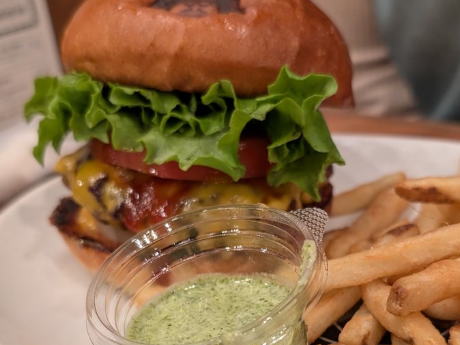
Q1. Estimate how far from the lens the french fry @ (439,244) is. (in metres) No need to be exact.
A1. roughly 0.25 metres

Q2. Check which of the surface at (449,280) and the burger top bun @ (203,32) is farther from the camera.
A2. the burger top bun @ (203,32)

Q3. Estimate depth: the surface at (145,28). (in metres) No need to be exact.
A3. roughly 0.30 metres

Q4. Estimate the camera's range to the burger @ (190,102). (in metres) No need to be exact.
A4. roughly 0.30 metres

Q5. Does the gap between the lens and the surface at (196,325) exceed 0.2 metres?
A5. yes

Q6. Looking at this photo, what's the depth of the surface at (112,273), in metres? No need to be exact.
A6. roughly 0.27 metres

